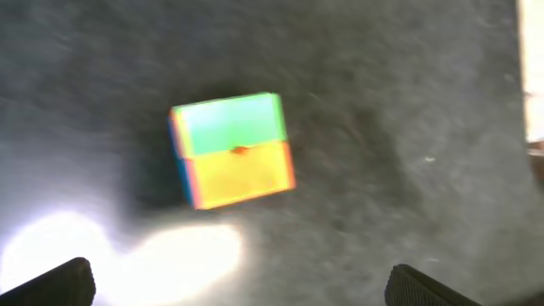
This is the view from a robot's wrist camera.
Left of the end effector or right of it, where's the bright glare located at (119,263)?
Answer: left
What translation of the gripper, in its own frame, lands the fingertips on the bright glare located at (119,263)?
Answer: 7.6 cm left / 6.6 cm down / 6.5 cm forward
